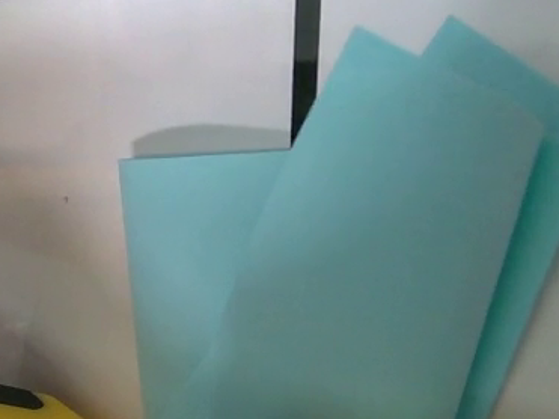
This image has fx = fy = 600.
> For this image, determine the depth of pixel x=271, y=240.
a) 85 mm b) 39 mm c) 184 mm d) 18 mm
a)
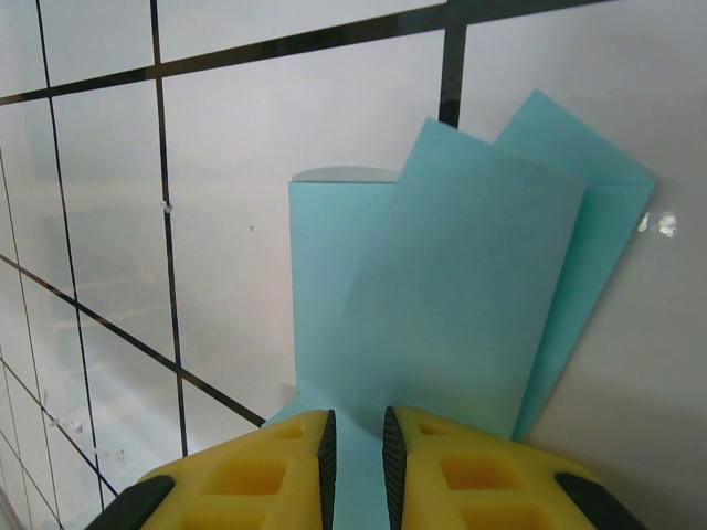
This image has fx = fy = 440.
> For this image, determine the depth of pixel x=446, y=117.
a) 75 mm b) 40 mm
a)
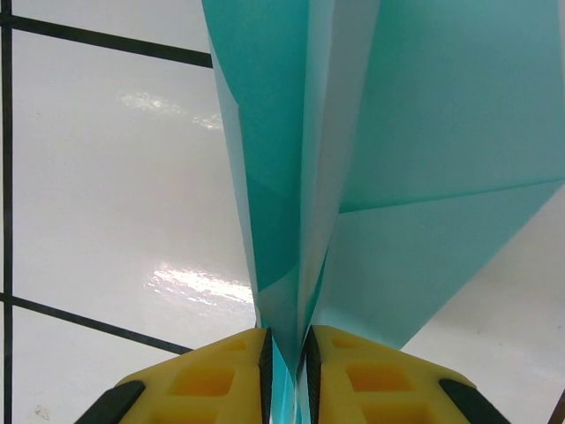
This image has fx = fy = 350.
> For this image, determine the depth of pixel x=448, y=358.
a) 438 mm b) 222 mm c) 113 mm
c)
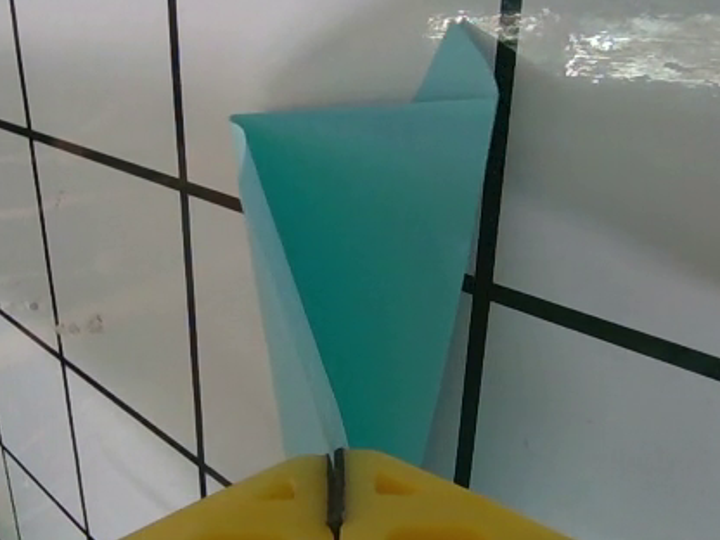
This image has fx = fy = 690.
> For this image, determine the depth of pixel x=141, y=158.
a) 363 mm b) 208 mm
b)
